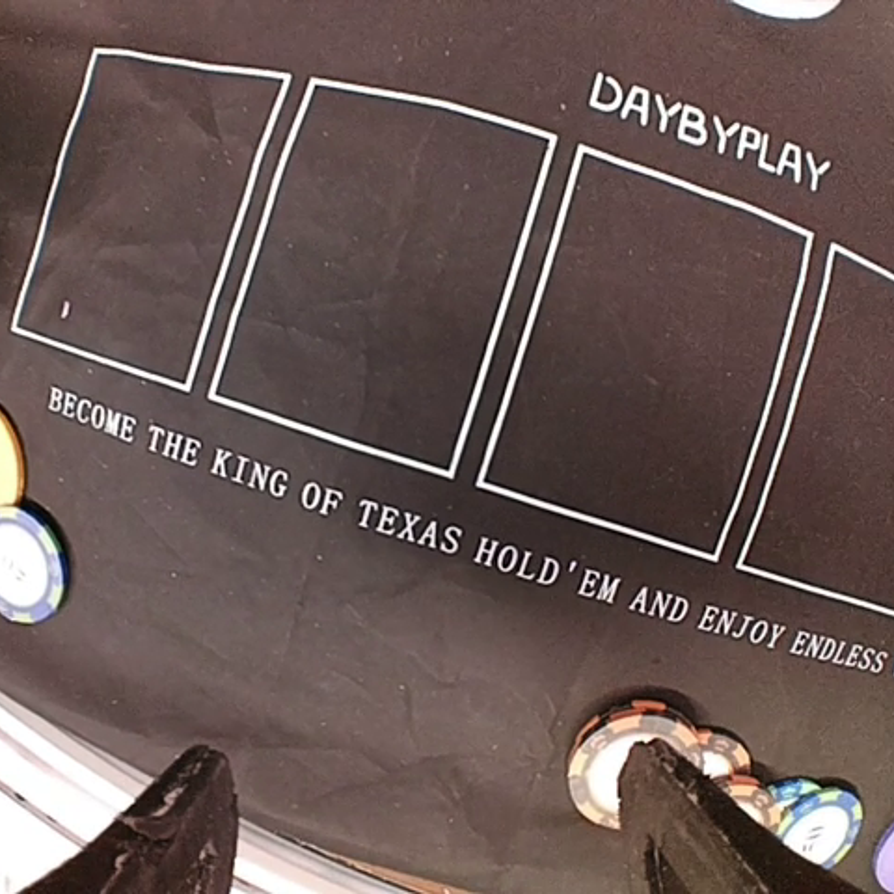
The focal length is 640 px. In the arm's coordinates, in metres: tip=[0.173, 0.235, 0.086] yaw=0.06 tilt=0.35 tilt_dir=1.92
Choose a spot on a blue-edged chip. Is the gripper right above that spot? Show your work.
Blue-edged chip: at (17, 554)
Spot straight below the gripper: (453, 622)
Offset right in the image ≈ -0.138 m
Offset up in the image ≈ 0.015 m
Image right, in the arm's axes = (cos(yaw), sin(yaw)) = (cos(0.06), sin(0.06)) = (0.998, 0.060)
Image up, in the arm's axes = (-sin(yaw), cos(yaw)) = (-0.060, 0.998)
Move = offset right · image right + offset up · image up = -0.138 · (0.998, 0.060) + 0.015 · (-0.060, 0.998) = (-0.139, 0.007) m
Target = tip + move = (0.173, 0.235) + (-0.139, 0.007) = (0.034, 0.242) m
Length of the move = √((-0.139)² + 0.007²) = 0.139 m
Lined up (within 0.02 m)? 0.139 ≥ 0.02, so no
